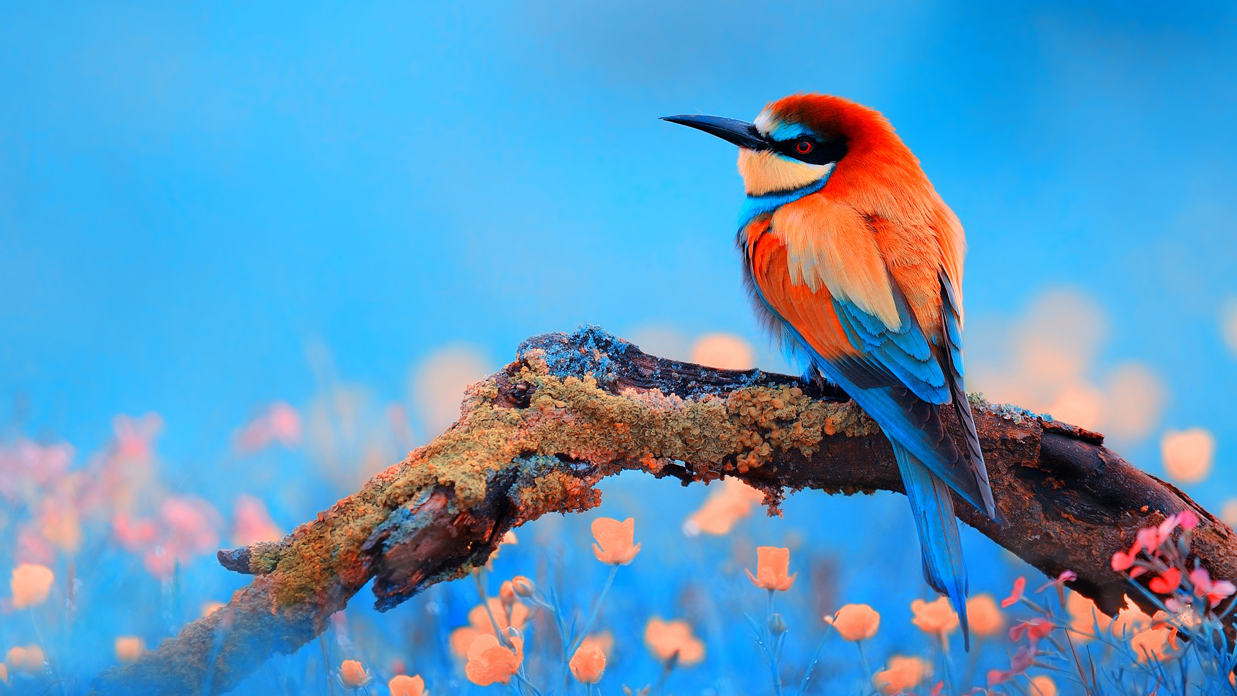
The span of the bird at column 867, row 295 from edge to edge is 8.0 centimetres.
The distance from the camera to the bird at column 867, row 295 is 40.6 centimetres.
